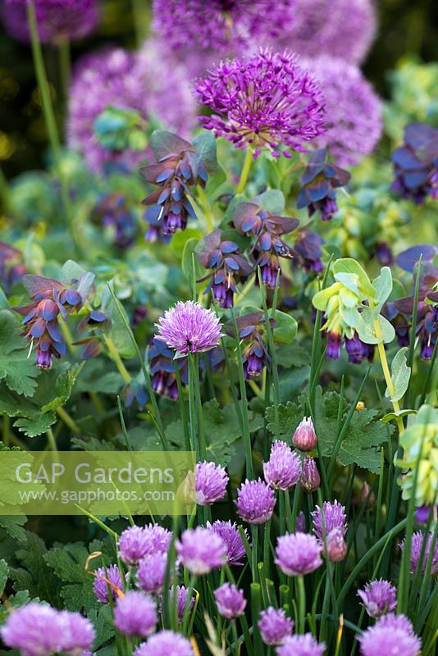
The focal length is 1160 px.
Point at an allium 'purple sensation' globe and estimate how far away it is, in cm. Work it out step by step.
Position in the image: (130, 96)
Edges: (67, 138), (180, 66)
Apparent size = sqrt((180 - 67)**2 + (138 - 66)**2) = 134 px
Physical size ~ 10.0 cm
Depth = focal length * physical size / apparent size = 1160 * 10.0 / 134 = 86.6 cm
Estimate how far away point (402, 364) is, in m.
0.484
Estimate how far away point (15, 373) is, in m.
0.530
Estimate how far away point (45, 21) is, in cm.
83.0
